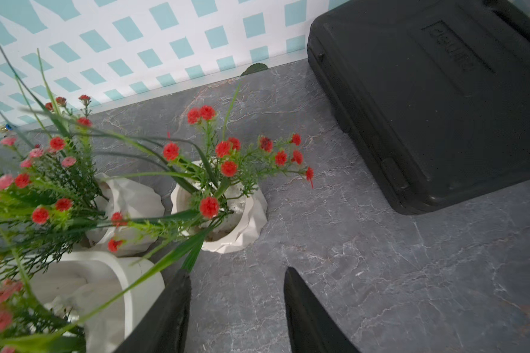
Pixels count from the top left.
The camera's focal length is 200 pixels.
- What's the forward offset of the black hard case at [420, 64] from the fingertips along the tool axis, in centimetres? Number only.
= 15.3
- Quick one: lateral offset from the jaws to the black hard case, in centimetres? Number only. Count right as positive.
= 17.2
